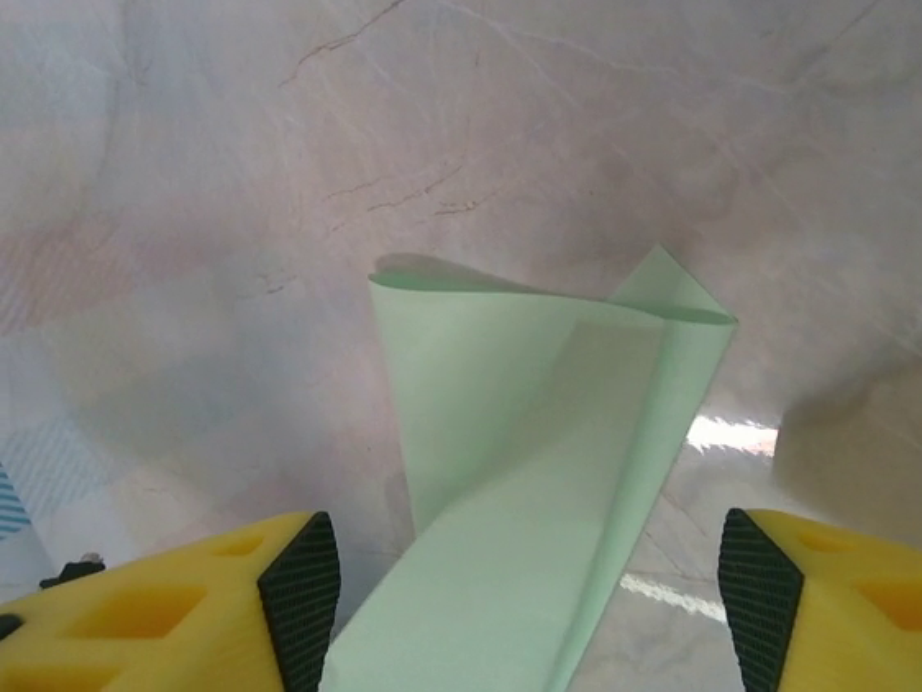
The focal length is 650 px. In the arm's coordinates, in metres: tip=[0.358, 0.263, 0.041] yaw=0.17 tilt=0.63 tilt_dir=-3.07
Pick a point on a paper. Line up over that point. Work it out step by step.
Paper: pixel (542, 448)
Where the gripper would land: (619, 449)
Gap right in the image ≈ -0.015 m
Gap up in the image ≈ -0.007 m
Image right, in the arm's axes = (cos(yaw), sin(yaw)) = (cos(0.17), sin(0.17)) = (0.986, 0.169)
Image up, in the arm's axes = (-sin(yaw), cos(yaw)) = (-0.169, 0.986)
Move = gap right * image right + gap up * image up = -0.015 * (0.986, 0.169) + (-0.007) * (-0.169, 0.986) = (-0.014, -0.009) m
New position = tip + move = (0.358, 0.263) + (-0.014, -0.009) = (0.344, 0.254) m
Length of the move = sqrt((-0.014)^2 + (-0.009)^2) = 0.017 m
Lined up to begin with (within 0.02 m)? 0.017 < 0.02, so yes
